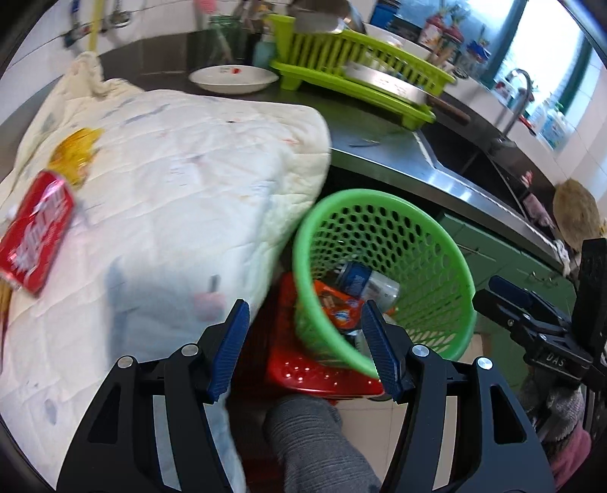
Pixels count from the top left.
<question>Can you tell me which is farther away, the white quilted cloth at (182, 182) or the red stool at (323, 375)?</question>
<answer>That would be the red stool.</answer>
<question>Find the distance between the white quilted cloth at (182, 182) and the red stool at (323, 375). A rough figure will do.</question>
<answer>About 16 inches apart.</answer>
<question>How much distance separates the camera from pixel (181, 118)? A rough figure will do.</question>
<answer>Somewhere near 11 inches.</answer>
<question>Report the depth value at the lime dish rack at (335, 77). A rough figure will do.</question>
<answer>Approximately 16 inches.</answer>
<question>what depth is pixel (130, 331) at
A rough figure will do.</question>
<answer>The camera is 5 inches from pixel (130, 331).</answer>
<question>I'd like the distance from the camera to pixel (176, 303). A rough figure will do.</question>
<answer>About 6 inches.</answer>
